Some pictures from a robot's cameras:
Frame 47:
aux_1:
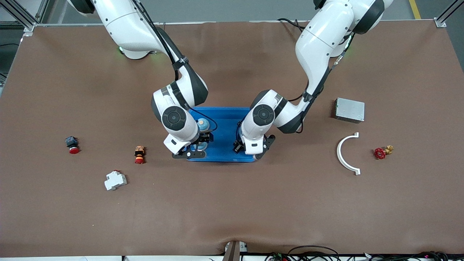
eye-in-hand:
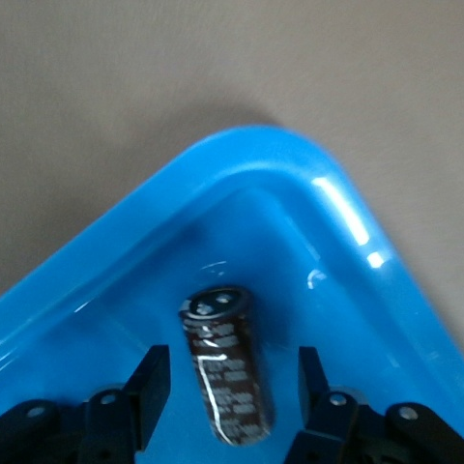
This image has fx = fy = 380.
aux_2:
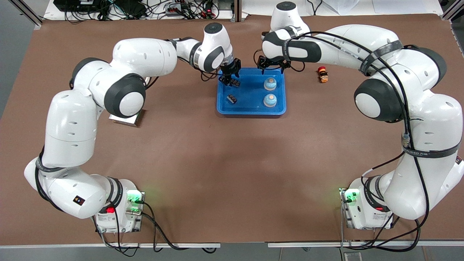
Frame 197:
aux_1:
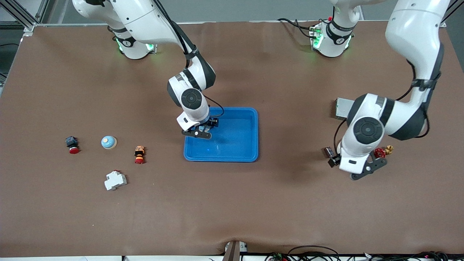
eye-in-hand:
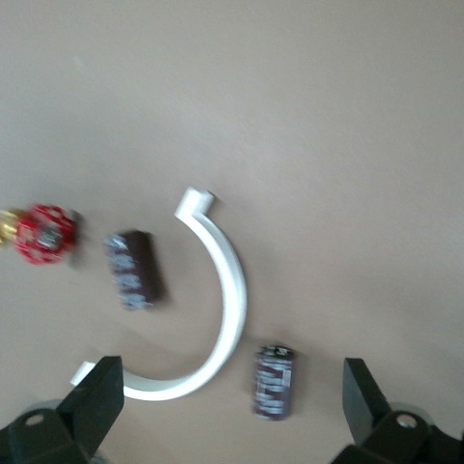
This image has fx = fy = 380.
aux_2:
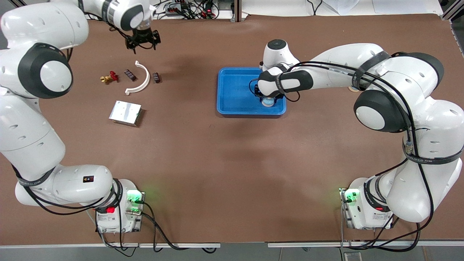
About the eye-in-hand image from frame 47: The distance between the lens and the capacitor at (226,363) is 0.133 meters.
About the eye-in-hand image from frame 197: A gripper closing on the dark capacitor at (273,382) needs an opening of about 0.027 meters.
